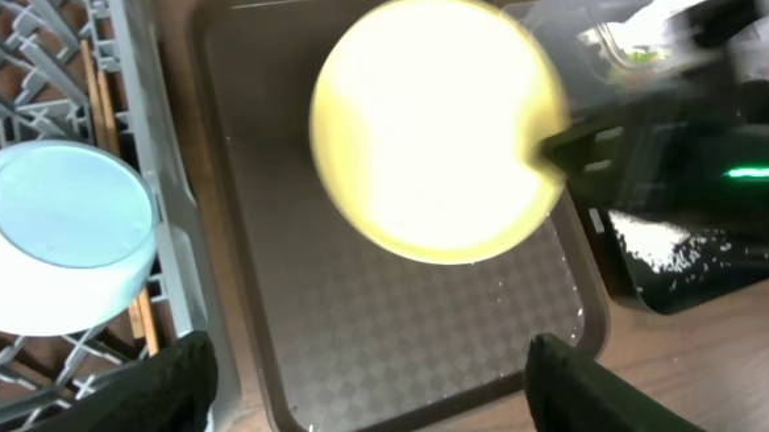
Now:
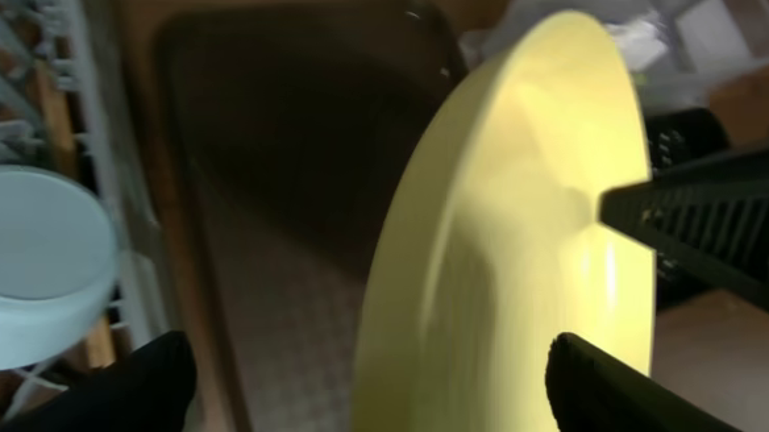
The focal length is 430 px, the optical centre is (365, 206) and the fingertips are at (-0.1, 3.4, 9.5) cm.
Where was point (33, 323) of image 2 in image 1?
[79, 291]
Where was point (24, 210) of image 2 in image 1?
[69, 182]
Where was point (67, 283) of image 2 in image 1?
[110, 253]
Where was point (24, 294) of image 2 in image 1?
[71, 262]
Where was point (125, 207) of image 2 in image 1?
[164, 181]
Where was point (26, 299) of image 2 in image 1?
[73, 267]
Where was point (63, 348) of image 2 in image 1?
[108, 317]
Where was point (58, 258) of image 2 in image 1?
[101, 229]
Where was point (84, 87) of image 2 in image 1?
[125, 66]
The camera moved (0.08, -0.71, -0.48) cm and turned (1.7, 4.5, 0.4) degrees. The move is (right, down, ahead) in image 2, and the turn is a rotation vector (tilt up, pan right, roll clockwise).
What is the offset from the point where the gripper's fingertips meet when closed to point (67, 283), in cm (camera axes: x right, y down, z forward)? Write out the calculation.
In image 1: (110, 253)
Lens distortion: small
With the camera's turn undone = (110, 253) rotated by (-1.7, -4.5, -0.4) degrees = (61, 271)
Shift in y = 271 - 283 = -12 px
Pixels from centre = 271 - 206 = 65 px
Depth = (focal length · move down - pixels from centre · move ahead) / shift = (430 · (-0.71) - 65 · (-0.48)) / (-12) = (-305.3 - (-31.2)) / (-12) = -274.1 / (-12) = 22.8 cm
Right of the camera ≈ -16.0 cm
Down from the camera ≈ 4.2 cm
From the fingertips = (right, down, depth) - fingertips = (-16.0, 4.2, 22.8) - (-0.1, 3.4, 9.5) = (-15.9, 0.8, 13.3) cm
Between the fingers? no
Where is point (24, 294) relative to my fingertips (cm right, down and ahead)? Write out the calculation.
In image 1: (71, 262)
Lens distortion: small
With the camera's turn undone = (71, 262) rotated by (-1.7, -4.5, -0.4) degrees = (17, 281)
Shift in y = 281 - 294 = -13 px
Pixels from centre = 281 - 206 = 75 px
Depth = (focal length · move down - pixels from centre · move ahead) / shift = (430 · (-0.71) - 75 · (-0.48)) / (-13) = (-305.3 - (-36)) / (-13) = -269.3 / (-13) = 20.7 cm
Right of the camera ≈ -16.7 cm
Down from the camera ≈ 4.3 cm
From the fingertips = (right, down, depth) - fingertips = (-16.7, 4.3, 20.7) - (-0.1, 3.4, 9.5) = (-16.6, 0.9, 11.2) cm
Between the fingers? no
